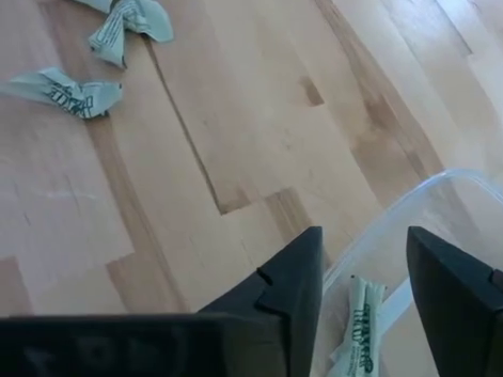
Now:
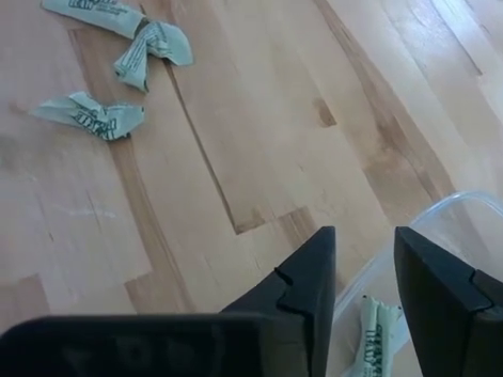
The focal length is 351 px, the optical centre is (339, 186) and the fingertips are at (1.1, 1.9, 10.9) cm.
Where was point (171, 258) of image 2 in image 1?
[154, 239]
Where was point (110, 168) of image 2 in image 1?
[88, 147]
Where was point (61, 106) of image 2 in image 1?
[32, 82]
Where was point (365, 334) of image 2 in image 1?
[353, 314]
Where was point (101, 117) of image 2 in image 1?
[77, 95]
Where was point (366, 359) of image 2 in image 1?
[354, 338]
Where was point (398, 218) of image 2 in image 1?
[386, 197]
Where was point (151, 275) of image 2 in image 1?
[133, 255]
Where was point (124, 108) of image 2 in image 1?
[101, 85]
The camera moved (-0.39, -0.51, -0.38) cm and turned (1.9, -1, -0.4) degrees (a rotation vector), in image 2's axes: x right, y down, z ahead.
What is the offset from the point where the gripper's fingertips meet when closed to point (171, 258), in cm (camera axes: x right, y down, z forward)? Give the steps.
Match in image 1: (154, 239)
Lens distortion: small
Corrected for the turn = (154, 239) rotated by (-1.9, 1, 0.4) degrees = (160, 249)
Shift in x = 160 − 171 = -11 px
Pixels from centre = 160 − 339 = -179 px
Depth = (focal length × move right − pixels from centre × move ahead) / shift = (351 × (-0.39) − (-179) × (-0.38)) / (-11) = (-136.89 − 68.02) / (-11) = -204.91 / (-11) = 18.6 cm
Right of the camera = (x − centre x) × depth / focal length = (171 − 339) × 18.6 / 351 = -8.9 cm
Down from the camera = (y − centre y) × depth / focal length = (258 − 186) × 18.6 / 351 = 3.8 cm
Offset = (right, down, depth) − fingertips = (-8.9, 3.8, 18.6) − (1.1, 1.9, 10.9) = (-10.0, 1.9, 7.7) cm
If I closed now, would that point be between the fingertips? no
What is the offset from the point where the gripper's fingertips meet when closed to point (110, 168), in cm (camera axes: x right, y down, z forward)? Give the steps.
Match in image 1: (88, 147)
Lens distortion: small
Corrected for the turn = (88, 147) rotated by (-1.9, 1, 0.4) degrees = (98, 157)
Shift in x = 98 − 110 = -12 px
Pixels from centre = 98 − 339 = -241 px
Depth = (focal length × move right − pixels from centre × move ahead) / shift = (351 × (-0.39) − (-241) × (-0.38)) / (-12) = (-136.89 − 91.58) / (-12) = -228.47 / (-12) = 19.0 cm
Right of the camera = (x − centre x) × depth / focal length = (110 − 339) × 19.0 / 351 = -12.4 cm
Down from the camera = (y − centre y) × depth / focal length = (168 − 186) × 19.0 / 351 = -1.0 cm
Offset = (right, down, depth) − fingertips = (-12.4, -1.0, 19.0) − (1.1, 1.9, 10.9) = (-13.5, -2.9, 8.1) cm
If I closed now, would that point be between the fingertips? no
